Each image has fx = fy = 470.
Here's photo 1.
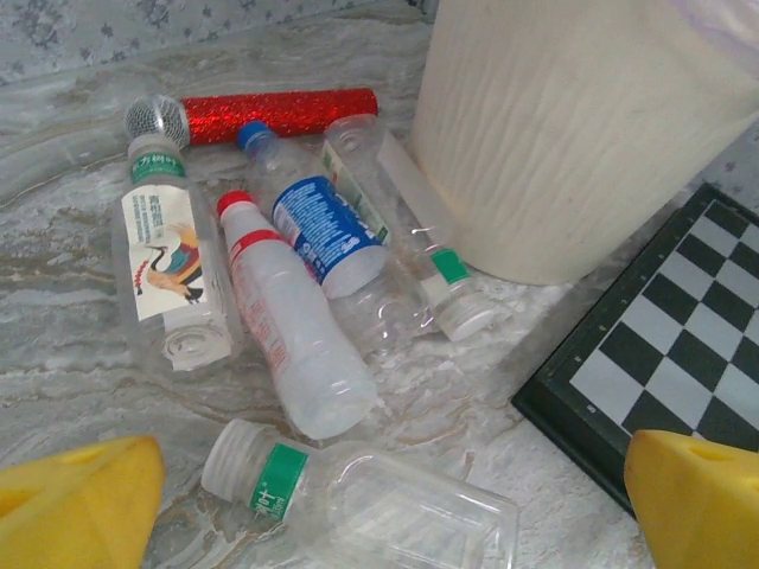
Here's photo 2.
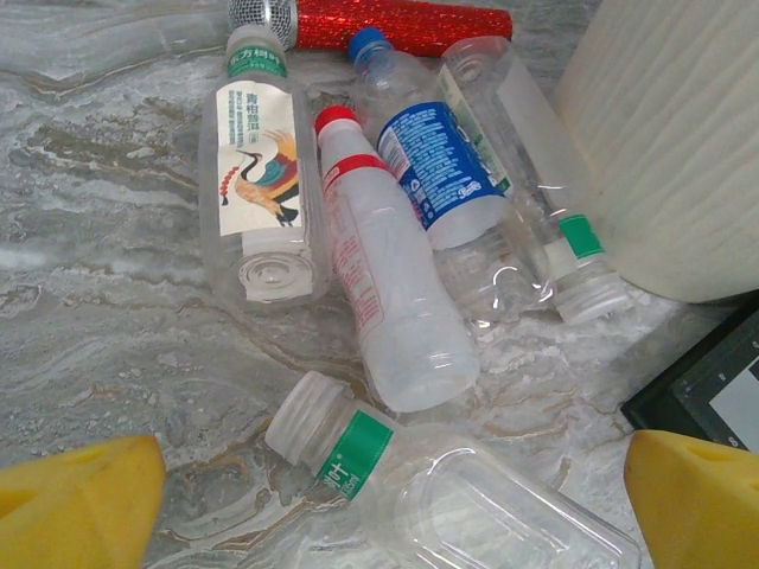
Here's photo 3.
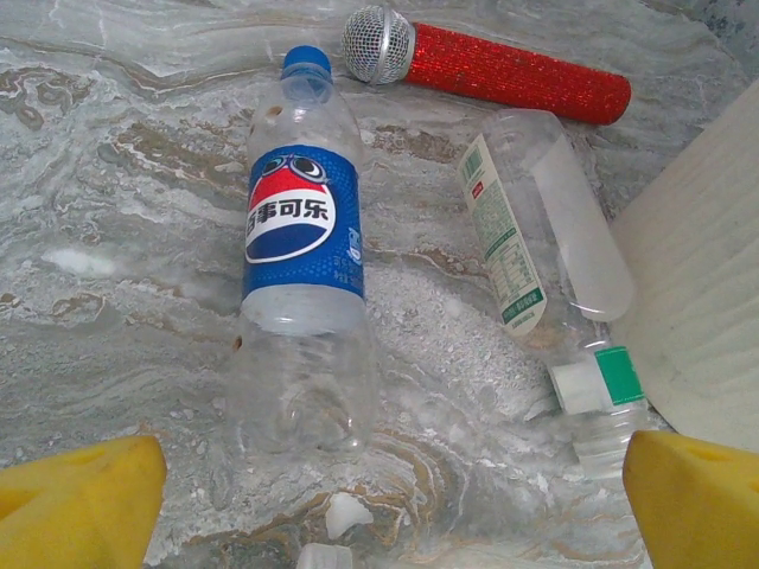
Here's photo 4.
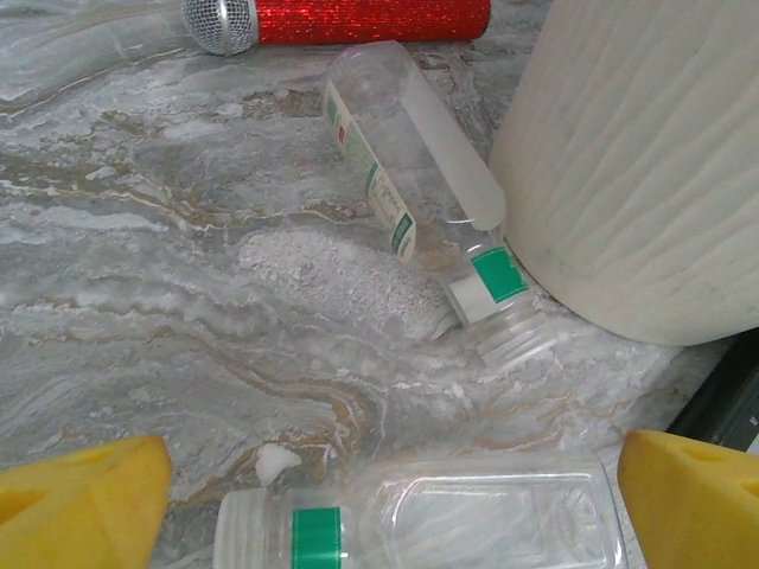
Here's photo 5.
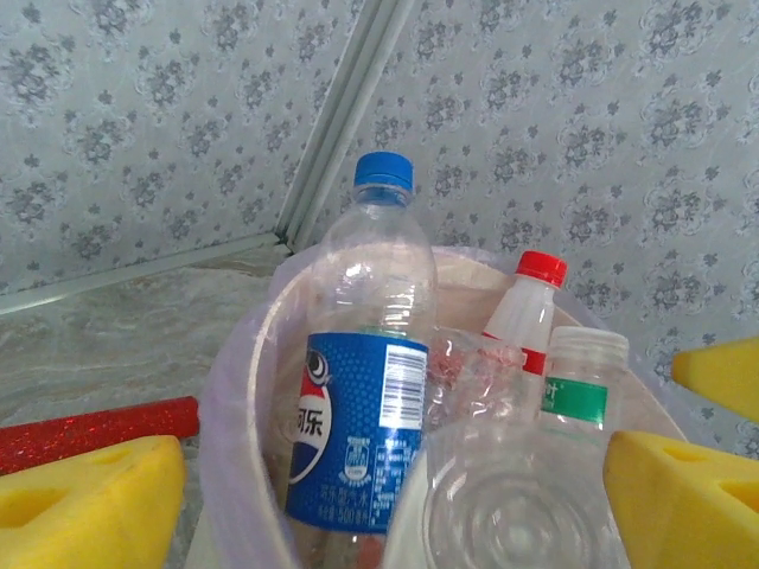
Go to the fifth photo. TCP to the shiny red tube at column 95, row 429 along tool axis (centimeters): 22.1
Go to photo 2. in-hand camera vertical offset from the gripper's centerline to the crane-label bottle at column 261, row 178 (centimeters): 2.0 up
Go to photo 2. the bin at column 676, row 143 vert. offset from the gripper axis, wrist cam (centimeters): 3.4 up
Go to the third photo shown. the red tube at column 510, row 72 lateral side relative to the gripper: right
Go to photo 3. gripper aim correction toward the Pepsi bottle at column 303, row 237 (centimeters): 3.8 to the left, 0.3 up
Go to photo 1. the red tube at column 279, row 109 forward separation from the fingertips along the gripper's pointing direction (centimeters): 38.6
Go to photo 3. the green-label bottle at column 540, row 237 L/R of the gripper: right
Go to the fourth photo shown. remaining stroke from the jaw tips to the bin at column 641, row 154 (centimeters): 13.0
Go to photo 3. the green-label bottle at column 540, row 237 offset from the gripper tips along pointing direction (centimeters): 16.4
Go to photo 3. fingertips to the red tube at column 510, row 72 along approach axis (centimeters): 30.8
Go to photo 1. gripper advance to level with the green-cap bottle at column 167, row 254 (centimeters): 19.2
